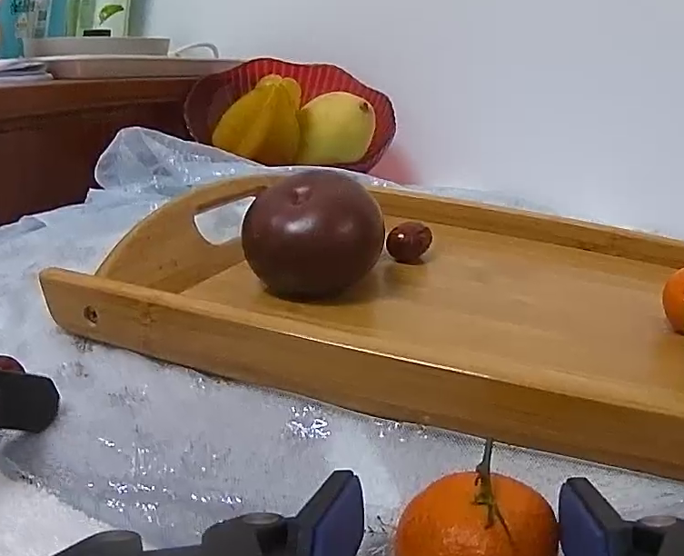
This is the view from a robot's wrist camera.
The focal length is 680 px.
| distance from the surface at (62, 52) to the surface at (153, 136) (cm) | 17.3 |
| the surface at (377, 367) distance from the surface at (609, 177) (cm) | 58.9 |
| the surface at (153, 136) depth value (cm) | 56.1 |
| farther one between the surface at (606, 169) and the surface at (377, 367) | surface at (606, 169) |
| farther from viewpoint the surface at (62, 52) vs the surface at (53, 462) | surface at (62, 52) |
